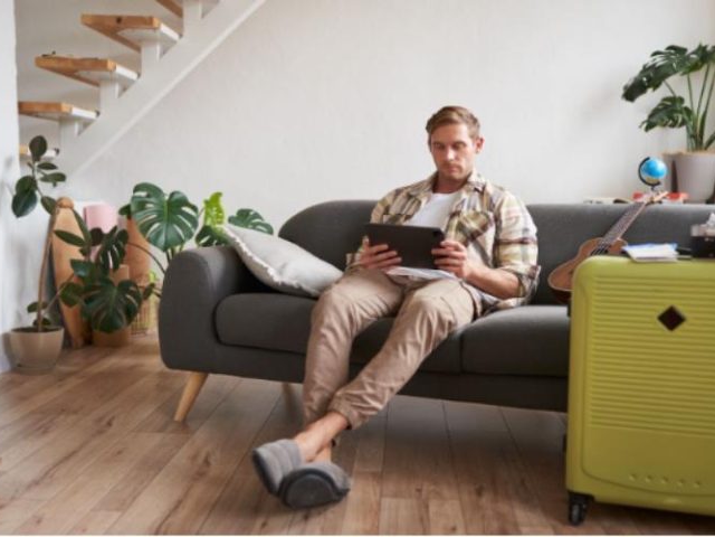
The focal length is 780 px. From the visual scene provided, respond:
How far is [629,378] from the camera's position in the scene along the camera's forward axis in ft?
5.66

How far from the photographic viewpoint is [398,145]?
176 inches

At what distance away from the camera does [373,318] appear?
7.42 ft

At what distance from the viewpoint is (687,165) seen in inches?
150

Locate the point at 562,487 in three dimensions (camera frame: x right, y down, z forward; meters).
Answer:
(0.53, 0.57, 2.02)

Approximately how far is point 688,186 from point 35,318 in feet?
10.5

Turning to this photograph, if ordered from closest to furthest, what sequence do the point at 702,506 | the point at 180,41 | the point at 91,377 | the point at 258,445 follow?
the point at 702,506 → the point at 258,445 → the point at 91,377 → the point at 180,41

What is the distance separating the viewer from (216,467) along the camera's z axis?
7.03ft

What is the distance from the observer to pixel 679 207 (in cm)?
258

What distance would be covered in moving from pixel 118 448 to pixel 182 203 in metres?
1.48

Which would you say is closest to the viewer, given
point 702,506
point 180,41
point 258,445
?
point 702,506

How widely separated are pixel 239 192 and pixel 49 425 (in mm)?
2296

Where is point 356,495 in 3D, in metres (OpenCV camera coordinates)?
(0.00, 0.56, 1.95)

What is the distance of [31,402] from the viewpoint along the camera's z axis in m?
2.82

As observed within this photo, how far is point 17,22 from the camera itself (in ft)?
15.1

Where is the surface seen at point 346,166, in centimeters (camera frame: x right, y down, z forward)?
(-6, -59, 451)

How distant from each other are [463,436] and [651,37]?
2854 mm

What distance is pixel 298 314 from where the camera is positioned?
92.9 inches

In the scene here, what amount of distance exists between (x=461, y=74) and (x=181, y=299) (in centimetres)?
253

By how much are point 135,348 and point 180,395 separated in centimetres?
103

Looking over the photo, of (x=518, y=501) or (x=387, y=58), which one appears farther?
(x=387, y=58)

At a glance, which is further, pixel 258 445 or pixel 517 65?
pixel 517 65

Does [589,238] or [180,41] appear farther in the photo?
[180,41]
